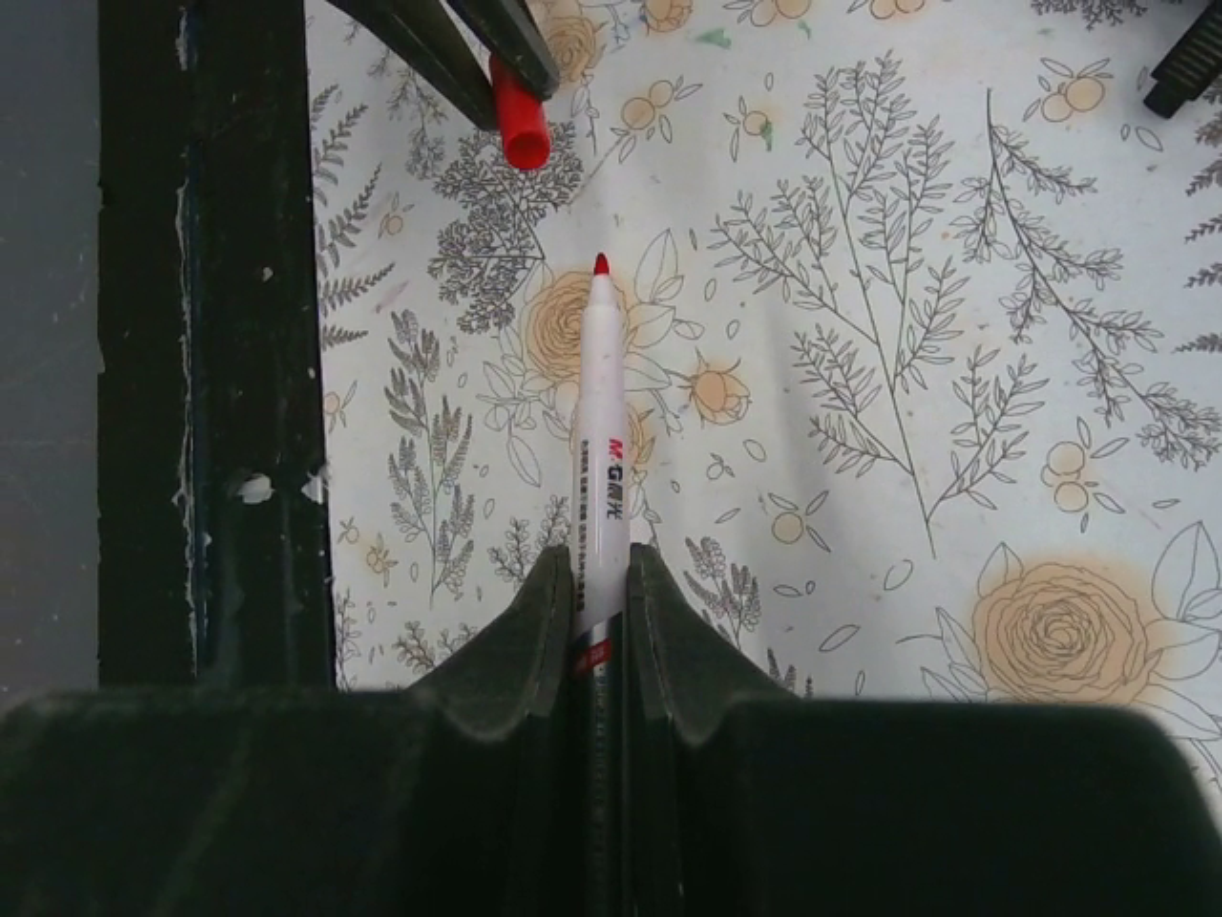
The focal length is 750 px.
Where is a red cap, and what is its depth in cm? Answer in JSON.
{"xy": [520, 113], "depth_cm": 16.9}
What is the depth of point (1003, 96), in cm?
21.9
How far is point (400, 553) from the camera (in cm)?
27.0
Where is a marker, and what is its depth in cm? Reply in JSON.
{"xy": [600, 476], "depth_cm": 13.0}
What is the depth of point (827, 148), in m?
0.235
